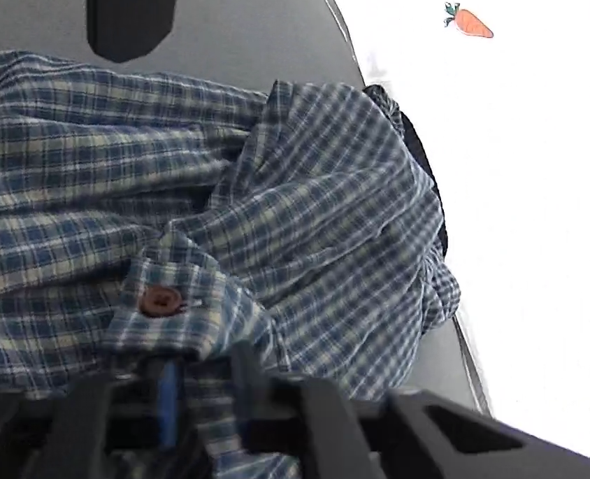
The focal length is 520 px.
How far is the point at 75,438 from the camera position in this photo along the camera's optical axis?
0.224ft

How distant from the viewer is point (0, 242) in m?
0.159

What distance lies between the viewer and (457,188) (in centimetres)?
60.4

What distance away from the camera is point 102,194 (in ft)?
0.669

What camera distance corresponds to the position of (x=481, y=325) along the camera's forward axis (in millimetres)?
624

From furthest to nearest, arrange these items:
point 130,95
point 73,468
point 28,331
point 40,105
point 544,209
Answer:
point 544,209
point 130,95
point 40,105
point 28,331
point 73,468

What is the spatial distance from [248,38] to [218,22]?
0.040m

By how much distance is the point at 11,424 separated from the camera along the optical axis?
0.237 ft

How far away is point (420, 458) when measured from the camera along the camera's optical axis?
72mm

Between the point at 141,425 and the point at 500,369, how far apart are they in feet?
2.043

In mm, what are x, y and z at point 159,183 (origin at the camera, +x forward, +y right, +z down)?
(226, -60, -25)

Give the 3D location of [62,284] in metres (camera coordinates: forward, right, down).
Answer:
(0.180, -0.086, 0.017)

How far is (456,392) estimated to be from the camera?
60.2 cm

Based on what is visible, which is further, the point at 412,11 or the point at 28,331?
the point at 412,11

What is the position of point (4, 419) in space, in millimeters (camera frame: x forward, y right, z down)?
(72, -46, 30)

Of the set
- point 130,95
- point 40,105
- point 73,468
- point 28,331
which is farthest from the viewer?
point 130,95

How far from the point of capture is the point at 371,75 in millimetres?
636

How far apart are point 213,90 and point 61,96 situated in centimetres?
10.2

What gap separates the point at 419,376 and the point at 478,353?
0.556 feet

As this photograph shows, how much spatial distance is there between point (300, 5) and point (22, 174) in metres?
0.465

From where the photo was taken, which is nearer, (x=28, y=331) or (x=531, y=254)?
(x=28, y=331)

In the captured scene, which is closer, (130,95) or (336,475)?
(336,475)

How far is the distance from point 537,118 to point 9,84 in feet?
1.688
